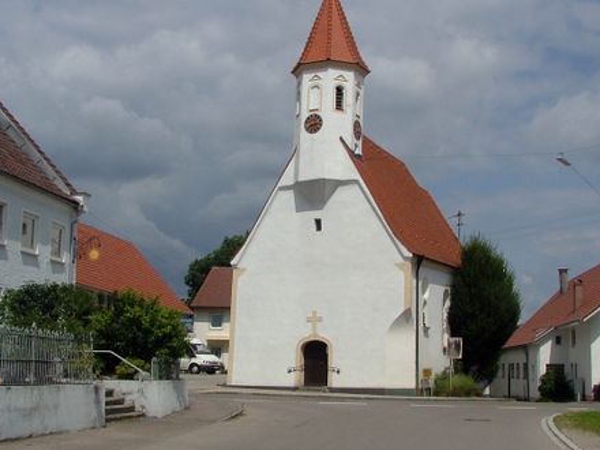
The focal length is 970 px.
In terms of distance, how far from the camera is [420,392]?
148 ft

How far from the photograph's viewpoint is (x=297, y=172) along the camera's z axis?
47.3m

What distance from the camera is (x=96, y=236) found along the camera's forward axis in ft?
171

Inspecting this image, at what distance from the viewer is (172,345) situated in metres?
25.0

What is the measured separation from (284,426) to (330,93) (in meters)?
27.7

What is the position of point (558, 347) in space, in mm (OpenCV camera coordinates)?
(14856, 7018, 55155)

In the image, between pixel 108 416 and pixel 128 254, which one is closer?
pixel 108 416

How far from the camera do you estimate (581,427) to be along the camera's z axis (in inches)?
868

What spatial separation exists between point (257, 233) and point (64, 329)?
1062 inches

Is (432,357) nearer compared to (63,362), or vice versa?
(63,362)

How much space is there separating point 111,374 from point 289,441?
840 cm

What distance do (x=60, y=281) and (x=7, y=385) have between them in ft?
40.9

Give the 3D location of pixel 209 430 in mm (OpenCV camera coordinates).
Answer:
(-1888, 4278, 20233)

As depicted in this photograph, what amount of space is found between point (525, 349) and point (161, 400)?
4119 cm

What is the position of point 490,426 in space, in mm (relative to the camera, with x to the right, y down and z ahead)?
(4690, 4959, 23718)

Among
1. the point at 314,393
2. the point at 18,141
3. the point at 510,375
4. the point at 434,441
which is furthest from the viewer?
the point at 510,375

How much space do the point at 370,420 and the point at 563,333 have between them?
3211cm

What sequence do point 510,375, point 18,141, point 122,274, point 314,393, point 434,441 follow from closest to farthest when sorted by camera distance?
point 434,441
point 18,141
point 314,393
point 122,274
point 510,375

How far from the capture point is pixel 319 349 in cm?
4640

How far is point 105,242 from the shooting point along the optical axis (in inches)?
2151

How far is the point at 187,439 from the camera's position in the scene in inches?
703

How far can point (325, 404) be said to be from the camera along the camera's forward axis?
3340cm

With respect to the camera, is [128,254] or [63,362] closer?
[63,362]
